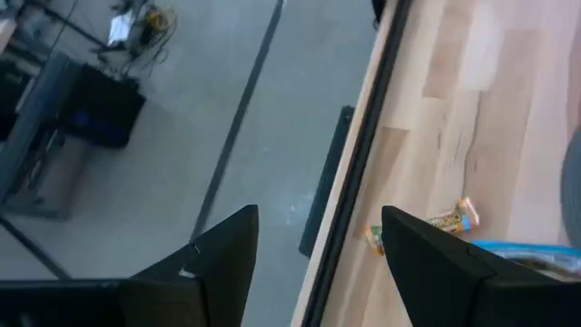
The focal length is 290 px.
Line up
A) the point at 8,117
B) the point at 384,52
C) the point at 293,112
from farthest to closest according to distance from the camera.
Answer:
the point at 8,117
the point at 293,112
the point at 384,52

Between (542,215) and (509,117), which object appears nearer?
(542,215)

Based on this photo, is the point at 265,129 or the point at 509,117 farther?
the point at 265,129

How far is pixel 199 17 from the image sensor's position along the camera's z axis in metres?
2.383

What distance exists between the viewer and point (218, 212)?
1655 millimetres

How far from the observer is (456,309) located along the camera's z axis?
64mm

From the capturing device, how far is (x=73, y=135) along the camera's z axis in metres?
2.031

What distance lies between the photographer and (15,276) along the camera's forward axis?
8.137 feet

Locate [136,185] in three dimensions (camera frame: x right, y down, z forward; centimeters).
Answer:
(-112.5, 13.9, 210.3)

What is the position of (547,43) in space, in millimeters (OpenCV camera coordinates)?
(329, -159, 376)

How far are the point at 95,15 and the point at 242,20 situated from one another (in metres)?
1.938

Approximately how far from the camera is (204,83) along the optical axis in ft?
6.861

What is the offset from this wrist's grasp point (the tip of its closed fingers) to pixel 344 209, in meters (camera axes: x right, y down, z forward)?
(0.064, 0.043, 0.314)

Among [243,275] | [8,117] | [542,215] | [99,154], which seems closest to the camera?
[243,275]

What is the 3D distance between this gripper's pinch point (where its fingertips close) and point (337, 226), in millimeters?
323

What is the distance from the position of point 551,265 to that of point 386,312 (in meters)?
0.182

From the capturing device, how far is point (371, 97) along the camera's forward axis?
0.457m

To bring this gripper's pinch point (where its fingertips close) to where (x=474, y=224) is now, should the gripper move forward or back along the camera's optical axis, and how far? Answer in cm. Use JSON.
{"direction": "forward", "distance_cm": 23.8}

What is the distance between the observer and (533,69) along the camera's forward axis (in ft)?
1.227

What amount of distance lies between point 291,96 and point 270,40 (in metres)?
0.495

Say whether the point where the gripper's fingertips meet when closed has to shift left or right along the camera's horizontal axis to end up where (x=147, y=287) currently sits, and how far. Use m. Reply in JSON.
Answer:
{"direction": "left", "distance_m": 0.030}

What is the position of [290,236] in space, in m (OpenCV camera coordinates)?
(-0.010, 0.332, 1.391)

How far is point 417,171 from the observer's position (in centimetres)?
40.4

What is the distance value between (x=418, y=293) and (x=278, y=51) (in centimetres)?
190.8

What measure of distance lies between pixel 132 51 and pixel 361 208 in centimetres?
290.9

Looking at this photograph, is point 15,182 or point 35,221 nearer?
point 15,182

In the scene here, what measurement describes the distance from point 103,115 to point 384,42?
2260 millimetres
